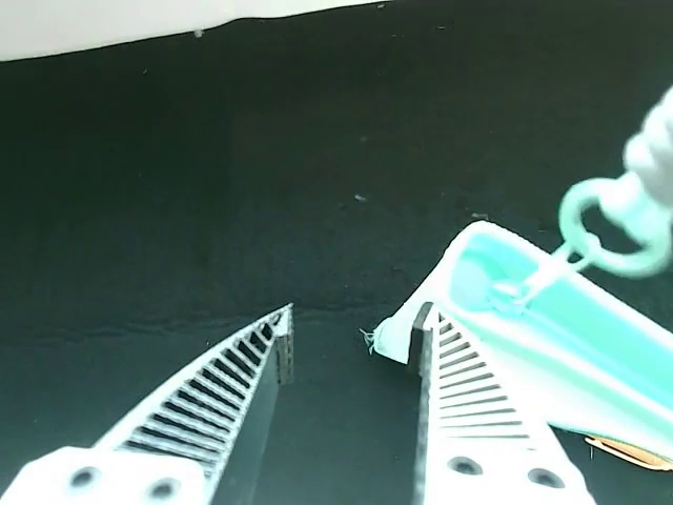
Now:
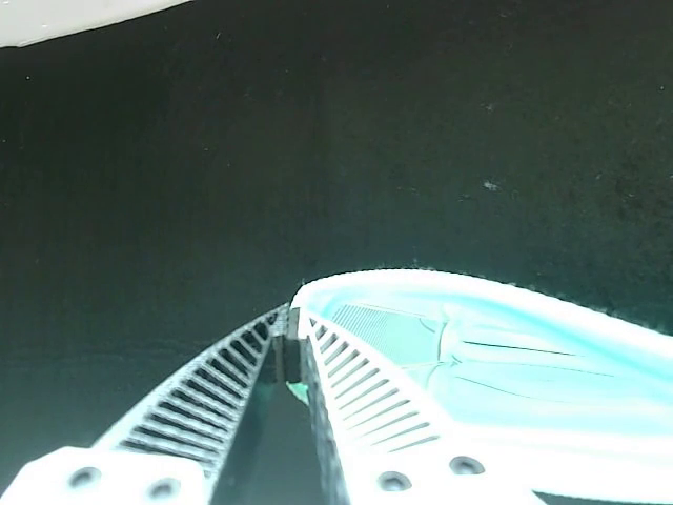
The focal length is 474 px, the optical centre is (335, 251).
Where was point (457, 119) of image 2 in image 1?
[338, 147]
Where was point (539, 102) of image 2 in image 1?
[401, 138]
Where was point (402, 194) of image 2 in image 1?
[288, 203]
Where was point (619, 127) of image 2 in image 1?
[459, 159]
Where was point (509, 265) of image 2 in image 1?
[372, 261]
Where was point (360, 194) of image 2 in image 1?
[253, 202]
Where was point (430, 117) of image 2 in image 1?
[316, 145]
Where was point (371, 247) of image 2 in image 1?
[258, 245]
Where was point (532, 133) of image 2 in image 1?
[394, 160]
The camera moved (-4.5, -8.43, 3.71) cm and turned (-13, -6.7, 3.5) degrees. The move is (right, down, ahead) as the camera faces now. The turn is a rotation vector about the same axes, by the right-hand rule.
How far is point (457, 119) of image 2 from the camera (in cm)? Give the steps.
Same point in image 1: (338, 147)
Lens distortion: small
With the camera's turn undone = (338, 147) rotated by (13, 6.7, -3.5) degrees = (386, 23)
Parallax in y = 23 - 119 = -96 px
Pixels from centre = 23 - 251 = -228 px
Depth = (focal length * move down - pixels from centre * move ahead) / parallax = (474 * (-8.43) - (-228) * 3.71) / (-96) = (-3995.82 - (-845.88)) / (-96) = -3149.94 / (-96) = 32.8 cm
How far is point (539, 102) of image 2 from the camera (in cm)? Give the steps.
Same point in image 1: (401, 138)
Lens distortion: small
With the camera's turn undone = (401, 138) rotated by (13, 6.7, -3.5) degrees = (456, 5)
Parallax in y = 5 - 102 = -97 px
Pixels from centre = 5 - 251 = -246 px
Depth = (focal length * move down - pixels from centre * move ahead) / parallax = (474 * (-8.43) - (-246) * 3.71) / (-97) = (-3995.82 - (-912.66)) / (-97) = -3083.16 / (-97) = 31.8 cm
